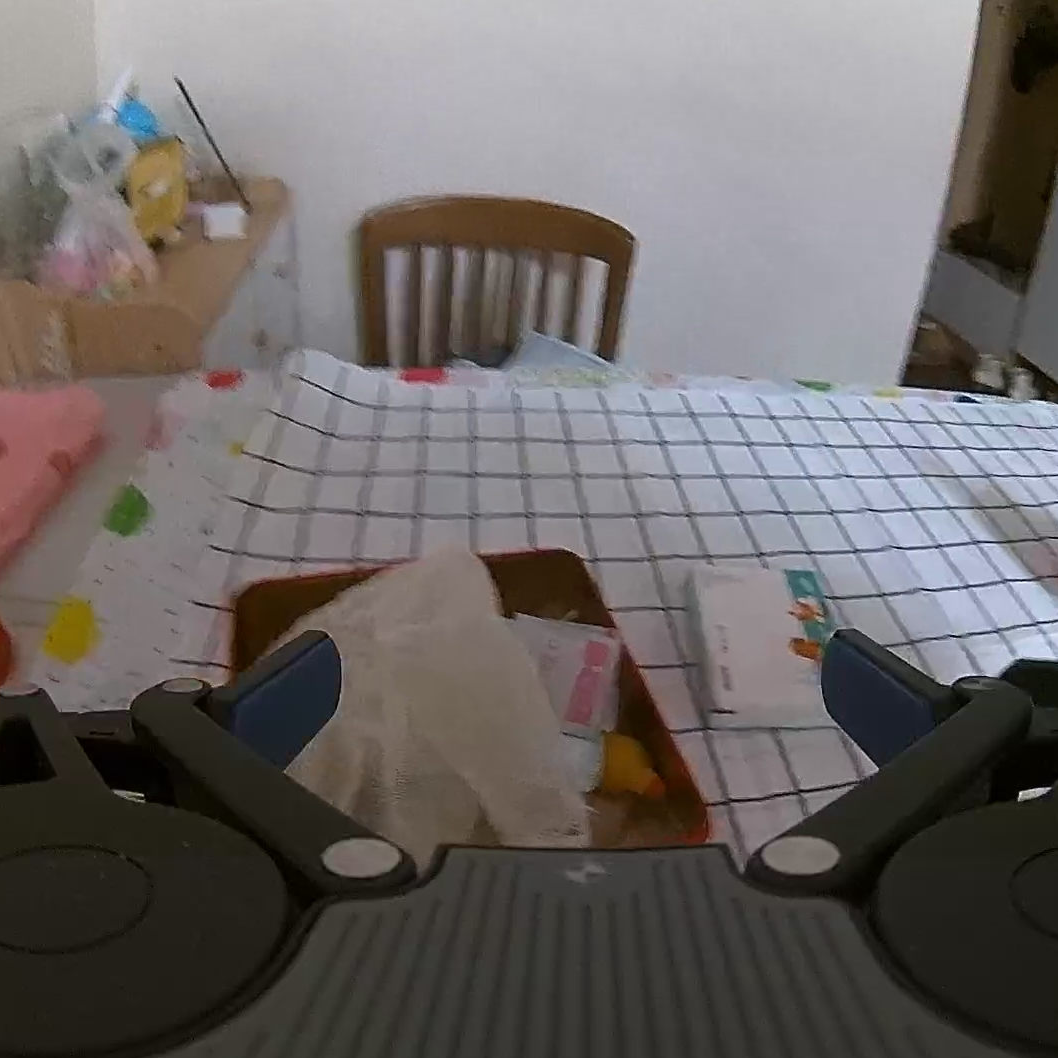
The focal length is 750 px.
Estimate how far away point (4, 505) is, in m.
0.416
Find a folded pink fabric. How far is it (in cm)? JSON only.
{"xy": [21, 451], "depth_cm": 46.7}
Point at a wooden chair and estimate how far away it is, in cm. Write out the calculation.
Pixel: (489, 272)
Edge pixels: (355, 284), (631, 275)
Size in the image = √((631 - 355)² + (284 - 275)²) = 276 px
Physical size ≈ 45.9 cm
Depth = focal length × physical size / size in the image = 750 × 45.9 / 276 = 124.7 cm
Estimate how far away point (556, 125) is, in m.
1.185
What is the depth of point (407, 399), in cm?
62.8
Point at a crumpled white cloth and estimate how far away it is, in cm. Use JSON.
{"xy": [430, 673], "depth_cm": 25.7}
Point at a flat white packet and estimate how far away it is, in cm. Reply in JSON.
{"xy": [741, 643], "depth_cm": 39.7}
